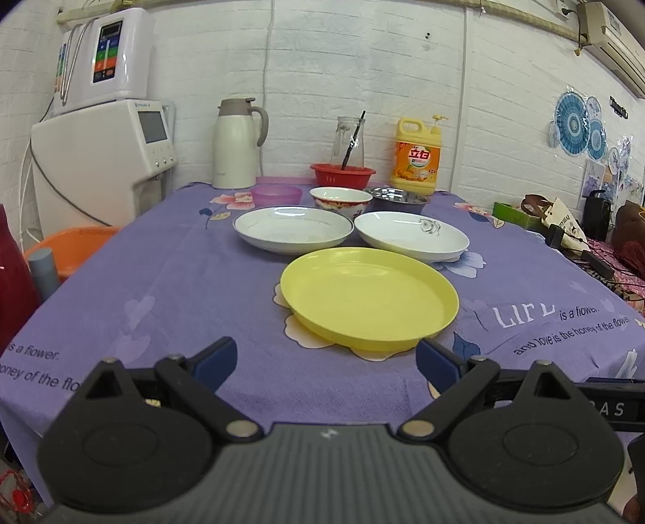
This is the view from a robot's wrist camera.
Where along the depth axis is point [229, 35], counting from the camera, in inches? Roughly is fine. approx. 27in
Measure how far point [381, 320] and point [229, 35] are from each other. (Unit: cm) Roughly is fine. approx. 94cm
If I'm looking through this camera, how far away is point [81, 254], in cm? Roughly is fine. approx. 63cm
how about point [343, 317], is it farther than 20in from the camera no
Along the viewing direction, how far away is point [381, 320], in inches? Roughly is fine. approx. 11in
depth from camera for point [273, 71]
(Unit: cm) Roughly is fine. approx. 76cm
